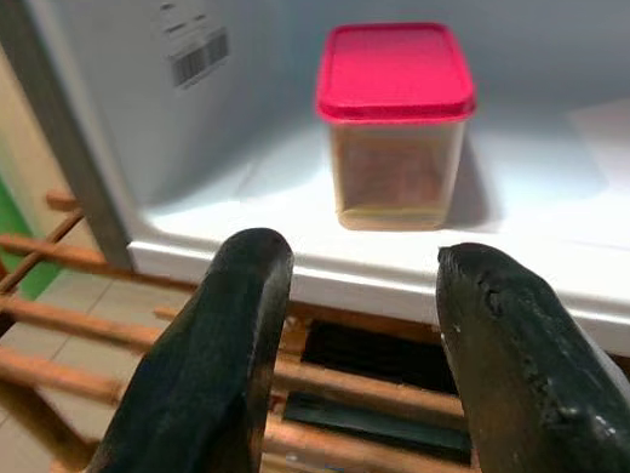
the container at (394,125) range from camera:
0.175 m
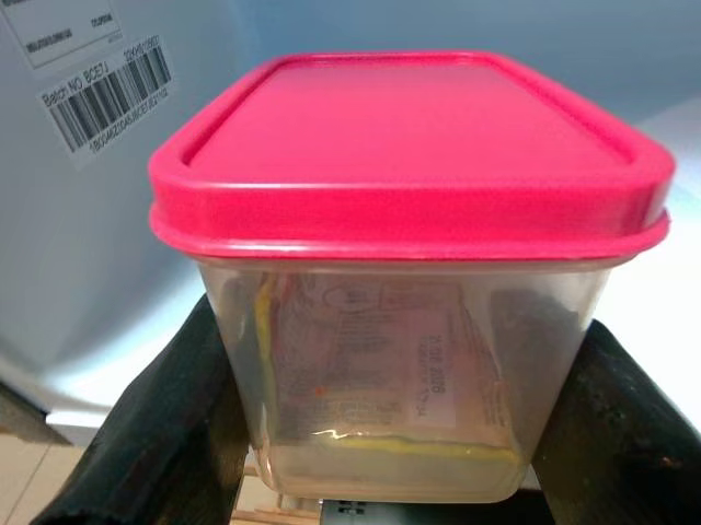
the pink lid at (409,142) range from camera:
0.062 m
